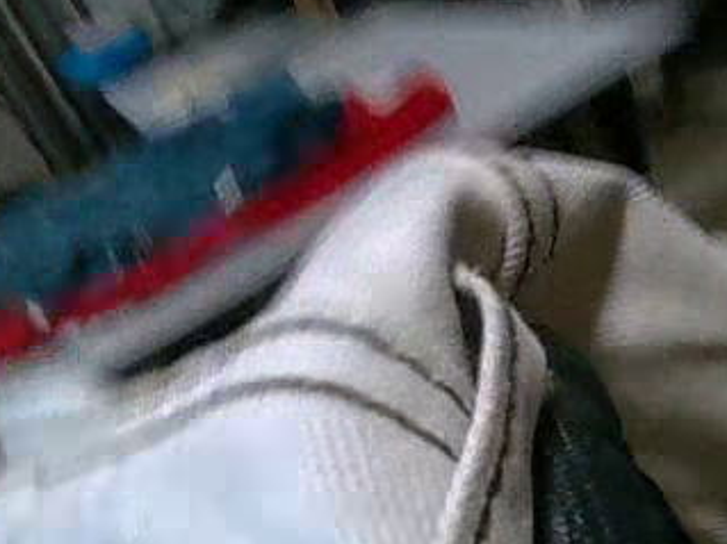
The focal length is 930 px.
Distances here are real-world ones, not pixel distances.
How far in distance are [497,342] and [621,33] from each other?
2.692 ft

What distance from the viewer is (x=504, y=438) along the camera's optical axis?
0.07 m

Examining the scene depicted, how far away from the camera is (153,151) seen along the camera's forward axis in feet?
3.03

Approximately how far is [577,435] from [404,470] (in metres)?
0.01

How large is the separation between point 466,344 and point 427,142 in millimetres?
721

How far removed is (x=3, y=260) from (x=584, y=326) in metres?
0.84

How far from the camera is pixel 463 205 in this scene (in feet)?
0.31

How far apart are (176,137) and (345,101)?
20.4cm

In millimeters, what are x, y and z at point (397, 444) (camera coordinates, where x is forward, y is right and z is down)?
(69, 3, 13)

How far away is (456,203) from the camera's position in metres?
0.09

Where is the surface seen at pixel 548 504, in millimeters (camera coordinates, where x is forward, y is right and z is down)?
(67, 14, 17)

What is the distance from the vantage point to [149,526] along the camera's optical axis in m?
0.08

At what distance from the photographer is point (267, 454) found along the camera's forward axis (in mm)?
70

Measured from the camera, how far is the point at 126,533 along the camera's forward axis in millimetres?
79

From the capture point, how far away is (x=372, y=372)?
74 mm

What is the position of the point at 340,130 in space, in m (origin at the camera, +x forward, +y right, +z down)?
(0.803, -0.021, -0.123)

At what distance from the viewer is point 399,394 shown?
7.2 cm
